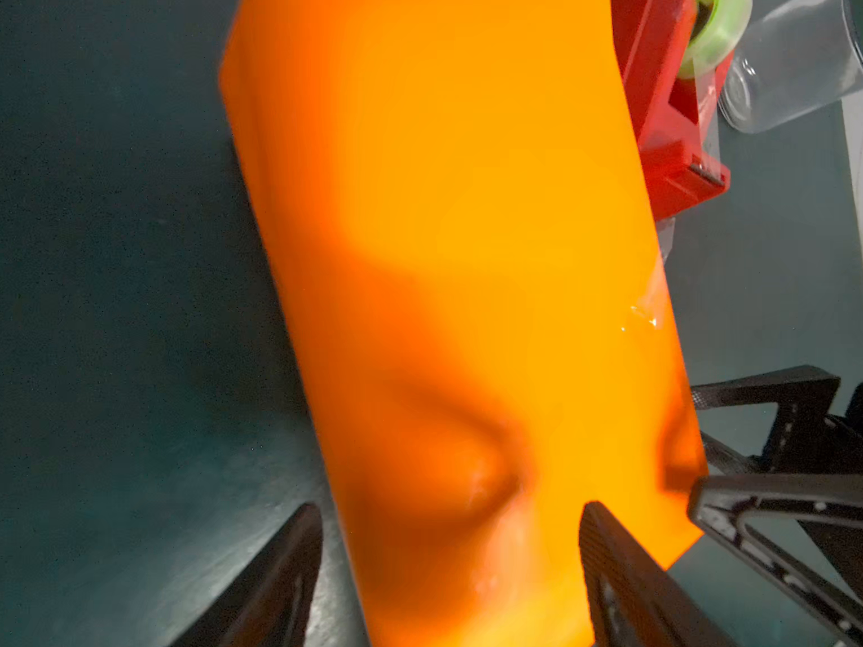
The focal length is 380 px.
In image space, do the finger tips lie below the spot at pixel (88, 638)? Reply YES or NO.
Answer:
NO
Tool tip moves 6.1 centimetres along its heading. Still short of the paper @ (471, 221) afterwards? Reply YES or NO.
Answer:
NO
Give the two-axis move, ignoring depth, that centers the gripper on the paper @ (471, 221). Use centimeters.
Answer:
0.7 centimetres right, 6.4 centimetres up
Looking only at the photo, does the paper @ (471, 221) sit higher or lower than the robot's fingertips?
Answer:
higher
